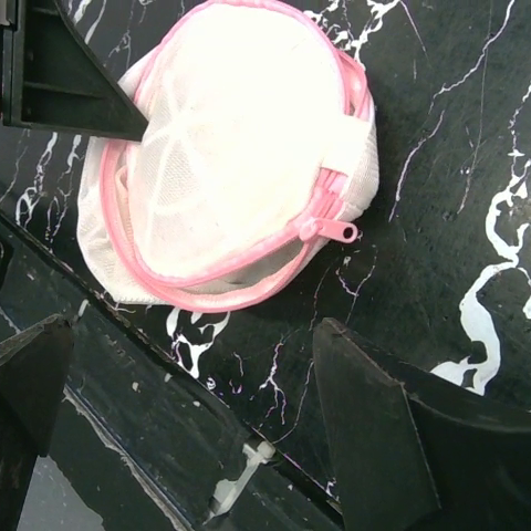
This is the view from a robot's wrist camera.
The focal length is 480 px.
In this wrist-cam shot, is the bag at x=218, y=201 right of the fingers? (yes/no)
yes
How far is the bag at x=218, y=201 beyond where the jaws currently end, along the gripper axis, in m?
It's 0.089 m.
